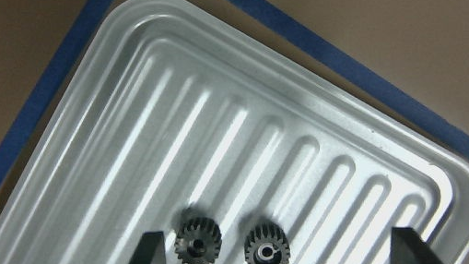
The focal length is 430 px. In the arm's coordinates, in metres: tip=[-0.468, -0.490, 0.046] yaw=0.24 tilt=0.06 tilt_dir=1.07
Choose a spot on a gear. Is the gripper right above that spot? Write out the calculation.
Gear: at (198, 242)
Going straight down, the gripper lands at: (265, 203)
Error right in the image ≈ -0.033 m
Error up in the image ≈ -0.016 m
Image right, in the arm's axes = (cos(yaw), sin(yaw)) = (cos(0.24), sin(0.24)) = (0.971, 0.238)
Image up, in the arm's axes = (-sin(yaw), cos(yaw)) = (-0.238, 0.971)
Move = error right · image right + error up · image up = -0.033 · (0.971, 0.238) + (-0.016) · (-0.238, 0.971) = (-0.028, -0.023) m
Target = tip + move = (-0.468, -0.490) + (-0.028, -0.023) = (-0.496, -0.513) m
Length of the move = √((-0.028)² + (-0.023)²) = 0.036 m
Lined up (within 0.02 m)? 0.036 ≥ 0.02, so no
